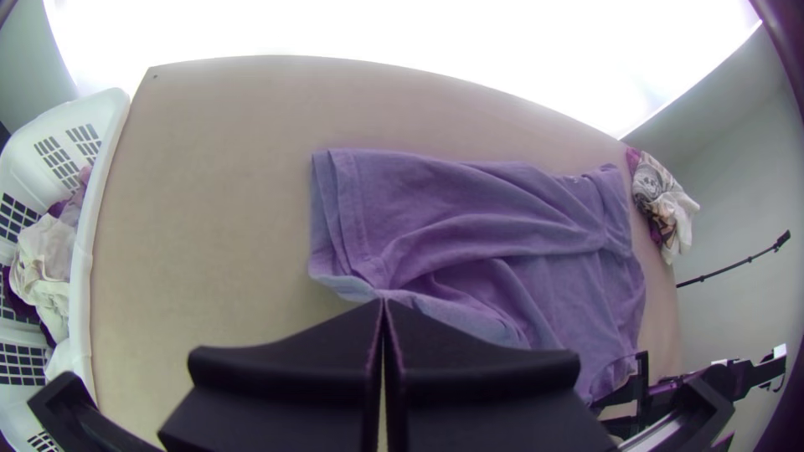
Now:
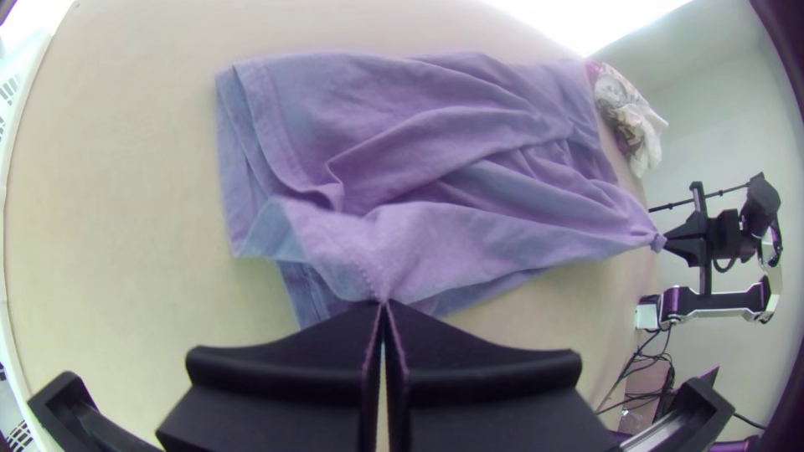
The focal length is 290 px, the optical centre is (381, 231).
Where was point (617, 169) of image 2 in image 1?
[646, 265]
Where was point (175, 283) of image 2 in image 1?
hidden
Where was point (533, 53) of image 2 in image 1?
[579, 159]
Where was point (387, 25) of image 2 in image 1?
[455, 155]
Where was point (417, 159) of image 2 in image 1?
[474, 296]
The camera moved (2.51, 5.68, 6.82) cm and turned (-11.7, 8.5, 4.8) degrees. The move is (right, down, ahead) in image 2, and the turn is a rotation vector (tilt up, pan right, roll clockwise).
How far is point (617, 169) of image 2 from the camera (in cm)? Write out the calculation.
Match in image 1: (646, 265)
Lens distortion: too large to triangulate
Depth by eye ~ 47.1 cm
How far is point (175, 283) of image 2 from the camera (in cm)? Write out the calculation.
Match in image 1: hidden, so can't triangulate
Depth by eye ~ 15.0 cm
